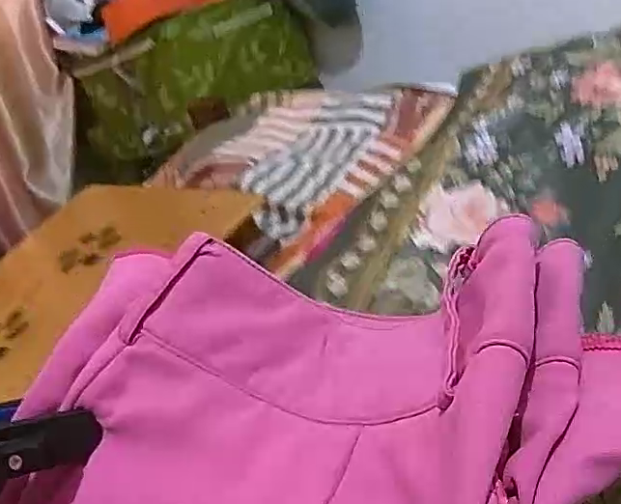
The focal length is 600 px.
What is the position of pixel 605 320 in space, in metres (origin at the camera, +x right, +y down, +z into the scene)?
(0.155, 0.033, 0.288)

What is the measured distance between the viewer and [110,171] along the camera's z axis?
154.1 centimetres

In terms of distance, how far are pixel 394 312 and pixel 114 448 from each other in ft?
0.552

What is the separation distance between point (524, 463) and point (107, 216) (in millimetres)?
630

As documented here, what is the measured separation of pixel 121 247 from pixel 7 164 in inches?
40.49

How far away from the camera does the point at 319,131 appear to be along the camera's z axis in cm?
76.3

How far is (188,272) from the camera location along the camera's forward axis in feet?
0.761

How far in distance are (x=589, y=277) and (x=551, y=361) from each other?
20.3 centimetres

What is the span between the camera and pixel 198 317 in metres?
0.220

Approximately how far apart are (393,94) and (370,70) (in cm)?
76.5

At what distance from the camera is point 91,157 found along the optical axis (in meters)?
1.517

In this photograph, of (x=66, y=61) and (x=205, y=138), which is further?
(x=66, y=61)

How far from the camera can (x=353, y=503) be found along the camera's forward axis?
14.4 cm

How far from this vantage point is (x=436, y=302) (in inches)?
12.08

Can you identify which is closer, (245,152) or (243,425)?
(243,425)

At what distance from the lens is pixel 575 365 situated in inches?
4.94

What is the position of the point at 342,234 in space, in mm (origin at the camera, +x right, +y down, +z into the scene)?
(21, -12, 399)

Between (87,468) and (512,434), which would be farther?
(87,468)

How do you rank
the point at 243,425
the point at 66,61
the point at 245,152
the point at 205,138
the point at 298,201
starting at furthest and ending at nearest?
1. the point at 66,61
2. the point at 205,138
3. the point at 245,152
4. the point at 298,201
5. the point at 243,425

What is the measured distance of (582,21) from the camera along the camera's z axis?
108.3 cm

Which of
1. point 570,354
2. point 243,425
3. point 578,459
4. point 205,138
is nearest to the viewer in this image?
point 578,459

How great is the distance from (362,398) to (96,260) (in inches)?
18.54

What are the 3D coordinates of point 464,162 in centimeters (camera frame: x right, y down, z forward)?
(9.9, -6.1, 38.7)
